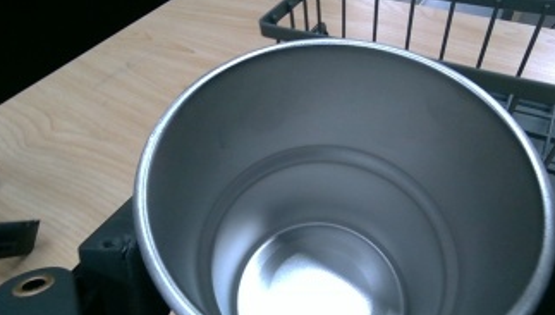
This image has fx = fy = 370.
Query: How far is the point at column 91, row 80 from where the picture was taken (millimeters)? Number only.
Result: 416
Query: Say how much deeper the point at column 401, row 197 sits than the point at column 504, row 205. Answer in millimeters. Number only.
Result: 31
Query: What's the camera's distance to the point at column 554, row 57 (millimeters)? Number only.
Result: 339
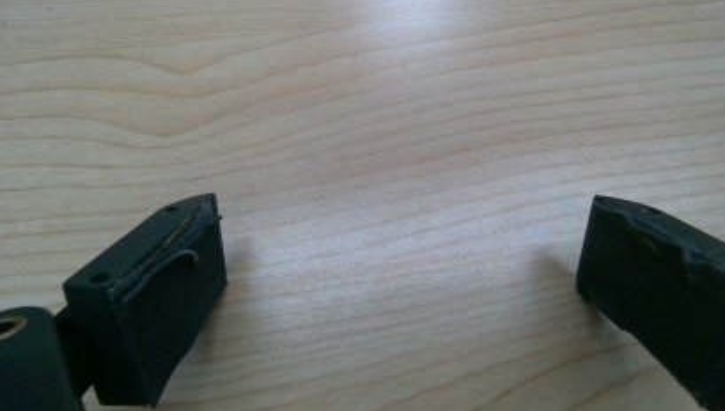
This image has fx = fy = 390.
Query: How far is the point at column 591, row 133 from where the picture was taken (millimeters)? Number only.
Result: 116
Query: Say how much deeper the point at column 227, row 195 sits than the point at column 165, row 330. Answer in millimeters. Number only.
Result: 41
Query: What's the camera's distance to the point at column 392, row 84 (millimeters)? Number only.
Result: 124
